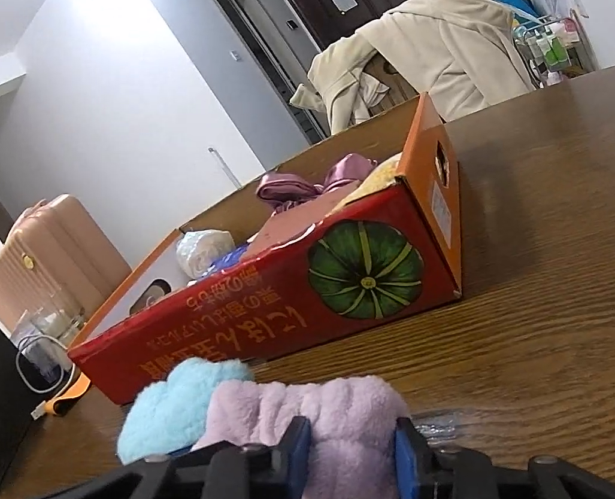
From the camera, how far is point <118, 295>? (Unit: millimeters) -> 419
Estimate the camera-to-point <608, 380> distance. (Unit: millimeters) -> 123
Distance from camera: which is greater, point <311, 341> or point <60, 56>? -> point <60, 56>
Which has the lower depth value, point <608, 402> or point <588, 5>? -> point <608, 402>
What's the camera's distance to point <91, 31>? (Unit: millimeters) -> 2643
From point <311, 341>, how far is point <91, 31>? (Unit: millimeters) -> 3308
